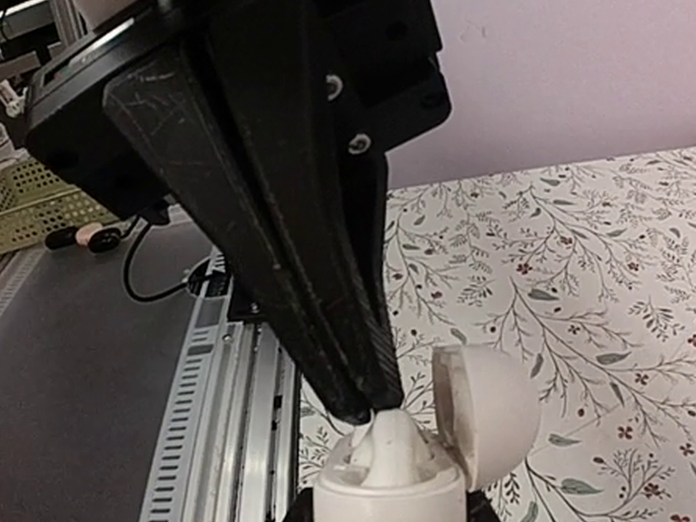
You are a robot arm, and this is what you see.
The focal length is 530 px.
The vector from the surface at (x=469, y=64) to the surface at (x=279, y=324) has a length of 73.6 cm.
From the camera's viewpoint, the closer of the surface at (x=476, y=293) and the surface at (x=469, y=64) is the surface at (x=476, y=293).
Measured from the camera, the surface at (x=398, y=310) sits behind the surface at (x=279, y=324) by 46.8 cm.
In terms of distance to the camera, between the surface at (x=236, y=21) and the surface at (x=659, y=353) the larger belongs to the surface at (x=659, y=353).
